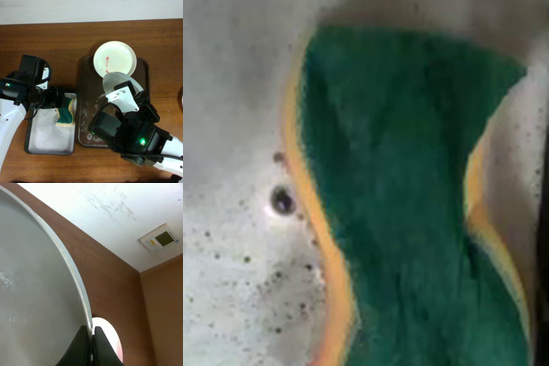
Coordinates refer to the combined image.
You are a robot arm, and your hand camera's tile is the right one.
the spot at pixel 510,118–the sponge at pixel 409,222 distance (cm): 5.4
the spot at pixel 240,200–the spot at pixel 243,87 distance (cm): 3.6
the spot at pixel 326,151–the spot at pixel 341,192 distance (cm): 1.3
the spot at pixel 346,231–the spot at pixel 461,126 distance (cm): 4.8
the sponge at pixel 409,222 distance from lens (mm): 237
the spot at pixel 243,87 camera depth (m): 0.254
